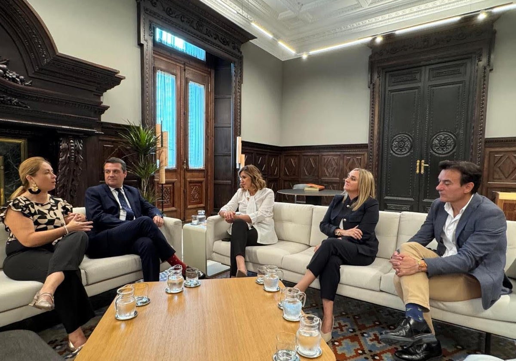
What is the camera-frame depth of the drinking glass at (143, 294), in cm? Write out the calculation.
Edge pixels: (139, 282), (143, 306)
Real size parallel to the image plane ≈ 12.7 cm
Size in pixels = √((143 − 139)² + (306 − 282)²) = 24 px
Focal length ≈ 290 px
Distance from the camera = focal length × real size / size in pixels = 290 × 12.7 / 24 = 153.5 cm
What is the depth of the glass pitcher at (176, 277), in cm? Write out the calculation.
Edge pixels: (176, 265), (174, 293)
Real size parallel to the image plane ≈ 15.3 cm
Size in pixels = √((176 − 174)² + (293 − 265)²) = 28 px
Distance from the camera = focal length × real size / size in pixels = 290 × 15.3 / 28 = 158.5 cm
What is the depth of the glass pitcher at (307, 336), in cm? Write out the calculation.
Edge pixels: (309, 314), (309, 358)
Real size parallel to the image plane ≈ 16.0 cm
Size in pixels = 358 − 314 = 44 px
Distance from the camera = focal length × real size / size in pixels = 290 × 16.0 / 44 = 105.5 cm
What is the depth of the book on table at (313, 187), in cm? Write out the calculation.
Edge pixels: (305, 186), (324, 188)
Real size parallel to the image plane ≈ 29.7 cm
Size in pixels = √((324 − 305)² + (188 − 186)²) = 19 px
Distance from the camera = focal length × real size / size in pixels = 290 × 29.7 / 19 = 453.3 cm
